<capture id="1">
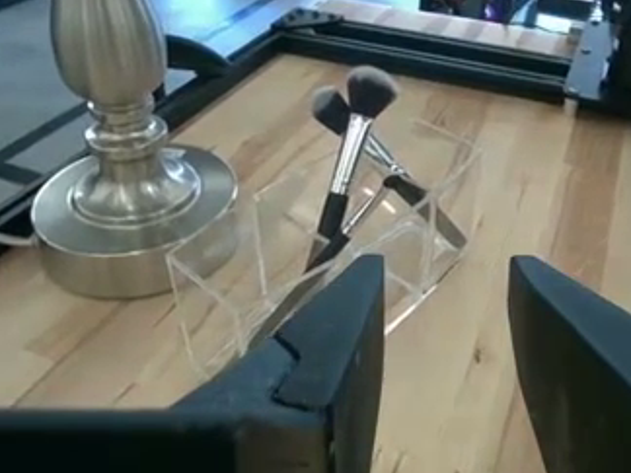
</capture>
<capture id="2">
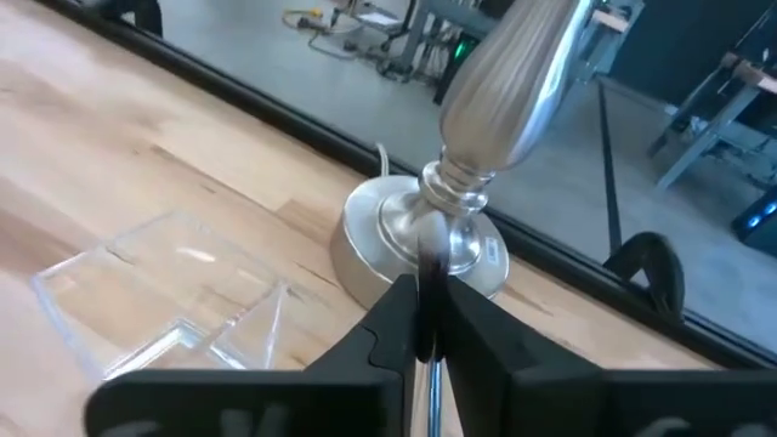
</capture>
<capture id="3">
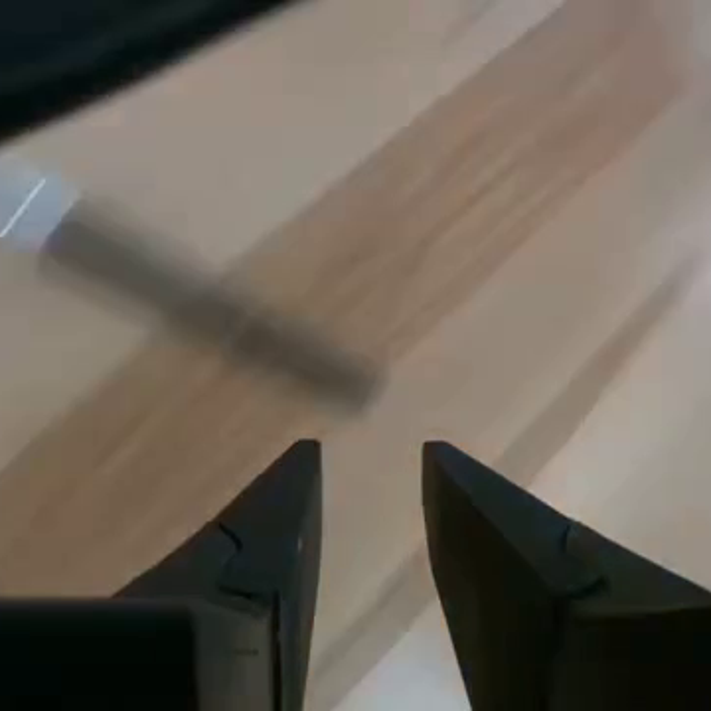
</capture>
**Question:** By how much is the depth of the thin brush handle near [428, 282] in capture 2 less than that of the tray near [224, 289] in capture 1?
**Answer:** 284 mm

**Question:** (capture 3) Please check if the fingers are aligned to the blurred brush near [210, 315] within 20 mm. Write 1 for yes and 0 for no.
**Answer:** 0

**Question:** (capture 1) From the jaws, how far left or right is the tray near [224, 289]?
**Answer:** 113 mm to the left

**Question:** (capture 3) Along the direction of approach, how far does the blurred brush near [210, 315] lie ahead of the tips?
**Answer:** 50 mm

